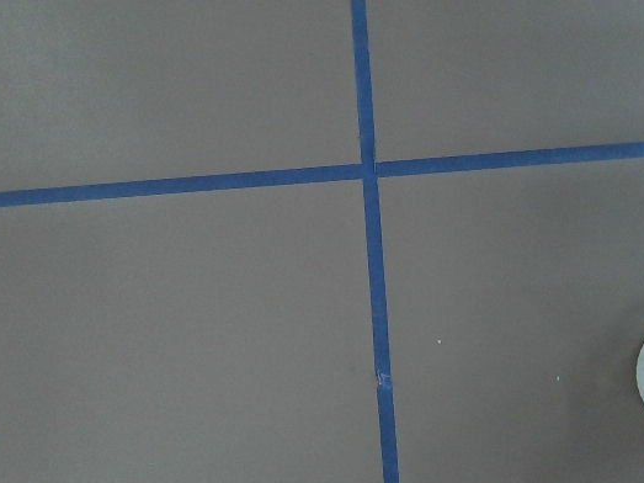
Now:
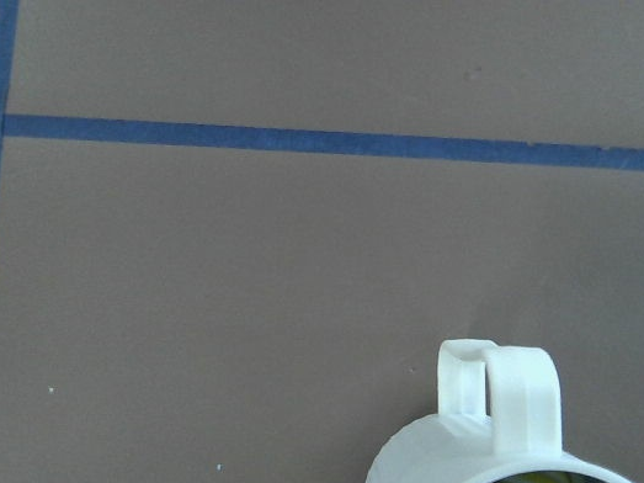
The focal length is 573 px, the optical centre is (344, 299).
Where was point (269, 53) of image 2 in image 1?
[549, 97]
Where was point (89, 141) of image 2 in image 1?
[436, 173]
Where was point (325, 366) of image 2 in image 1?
[616, 303]
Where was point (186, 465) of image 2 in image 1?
[533, 380]
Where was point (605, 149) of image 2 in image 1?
out of view
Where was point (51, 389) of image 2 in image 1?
[436, 342]
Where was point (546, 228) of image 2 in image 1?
out of view
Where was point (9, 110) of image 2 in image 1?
[377, 159]
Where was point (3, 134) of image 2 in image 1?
[376, 177]
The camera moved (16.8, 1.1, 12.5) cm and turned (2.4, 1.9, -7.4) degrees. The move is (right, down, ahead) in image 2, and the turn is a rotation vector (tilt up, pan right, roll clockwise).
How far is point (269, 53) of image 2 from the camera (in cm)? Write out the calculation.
Same point in image 1: (549, 97)
Lens distortion: small
With the camera's turn undone = (549, 97) rotated by (-2.4, -1.9, 7.4) degrees = (547, 152)
Parallax in x = 547 - 269 = 278 px
Pixels from centre = 547 - 344 = 203 px
Depth = (focal length · move right - pixels from centre · move ahead) / parallax = (573 · 16.8 - 203 · 12.5) / 278 = (9626.4 - 2537.5) / 278 = 7088.9 / 278 = 25.5 cm
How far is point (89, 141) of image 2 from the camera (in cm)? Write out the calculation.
Same point in image 1: (436, 173)
Lens distortion: small
With the camera's turn undone = (436, 173) rotated by (-2.4, -1.9, 7.4) degrees = (430, 210)
Parallax in x = 430 - 89 = 341 px
Pixels from centre = 430 - 344 = 86 px
Depth = (focal length · move right - pixels from centre · move ahead) / parallax = (573 · 16.8 - 86 · 12.5) / 341 = (9626.4 - 1075) / 341 = 8551.4 / 341 = 25.1 cm
